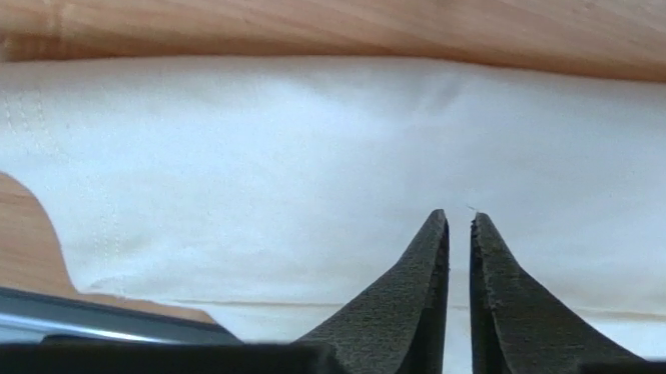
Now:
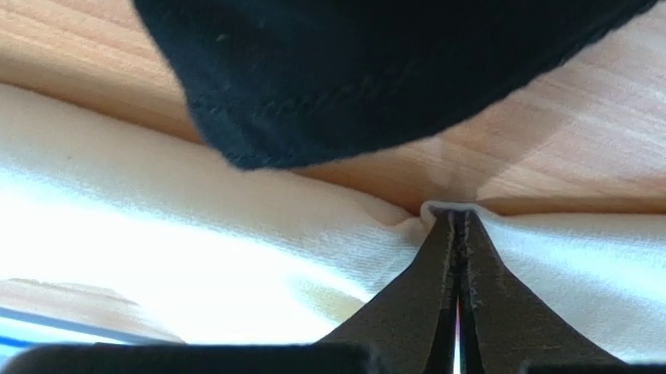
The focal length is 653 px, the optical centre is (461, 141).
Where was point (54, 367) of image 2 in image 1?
on the gripper
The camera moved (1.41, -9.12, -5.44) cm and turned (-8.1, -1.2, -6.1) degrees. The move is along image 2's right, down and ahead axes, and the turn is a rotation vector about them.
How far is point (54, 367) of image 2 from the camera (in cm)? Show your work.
In image 1: it moves with the camera, so can't triangulate
Estimated depth ~ 3.3 cm
